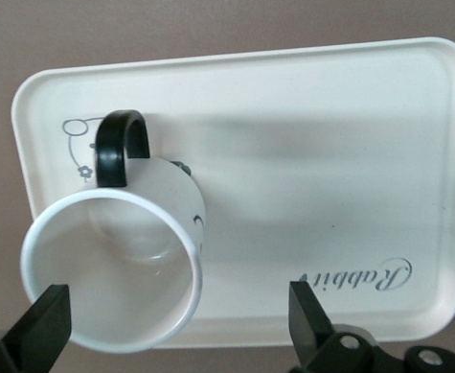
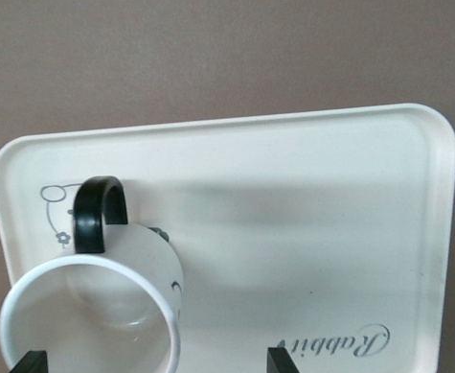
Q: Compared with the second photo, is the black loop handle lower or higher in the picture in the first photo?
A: Higher
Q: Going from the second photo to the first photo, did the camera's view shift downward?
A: Yes
